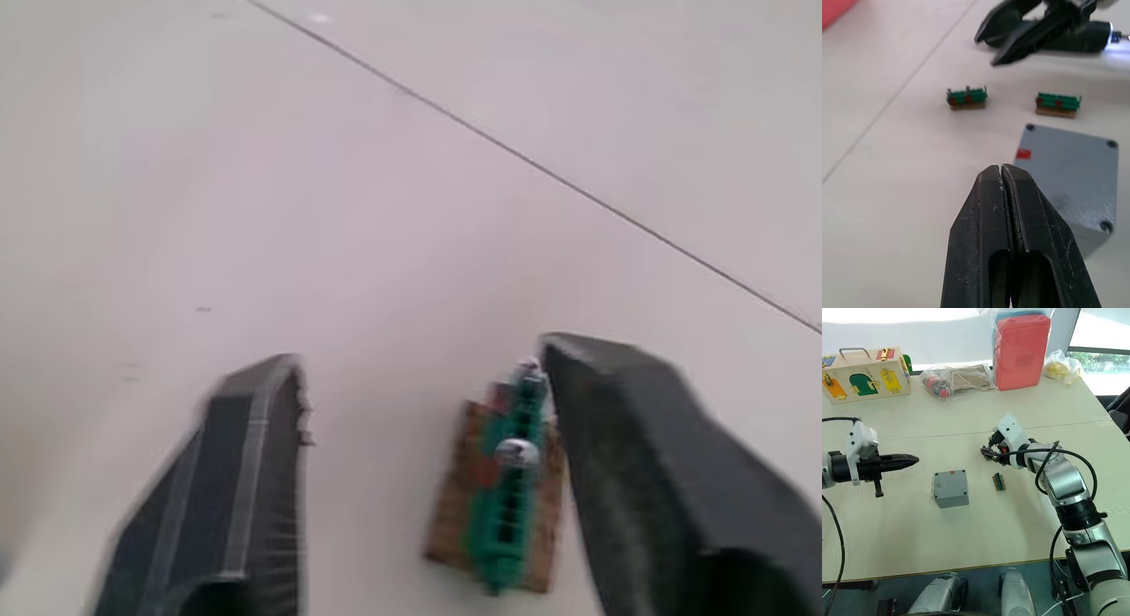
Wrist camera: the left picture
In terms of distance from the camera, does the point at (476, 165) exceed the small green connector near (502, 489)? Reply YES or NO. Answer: YES.
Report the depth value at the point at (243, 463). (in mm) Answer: 71 mm.
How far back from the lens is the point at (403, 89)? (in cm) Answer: 25.2 cm.
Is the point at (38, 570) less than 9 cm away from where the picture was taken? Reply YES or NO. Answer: NO.
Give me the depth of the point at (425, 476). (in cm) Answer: 16.9 cm.
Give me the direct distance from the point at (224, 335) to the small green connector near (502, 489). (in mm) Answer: 76 mm.
